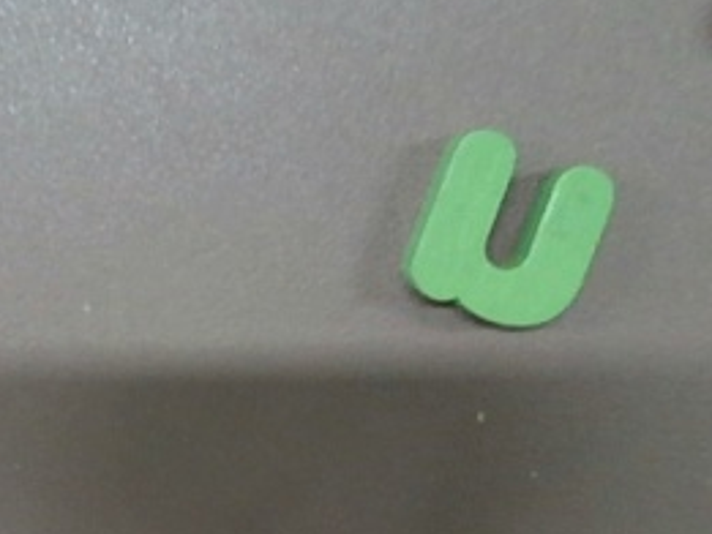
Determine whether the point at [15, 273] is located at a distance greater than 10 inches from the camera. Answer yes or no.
no
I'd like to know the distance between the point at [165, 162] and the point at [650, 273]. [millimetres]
about 72 millimetres
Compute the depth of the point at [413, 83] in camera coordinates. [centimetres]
about 15.5 centimetres
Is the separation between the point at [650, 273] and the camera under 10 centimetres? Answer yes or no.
no
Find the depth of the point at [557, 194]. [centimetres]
about 15.1 centimetres
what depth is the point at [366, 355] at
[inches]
about 6.1 inches
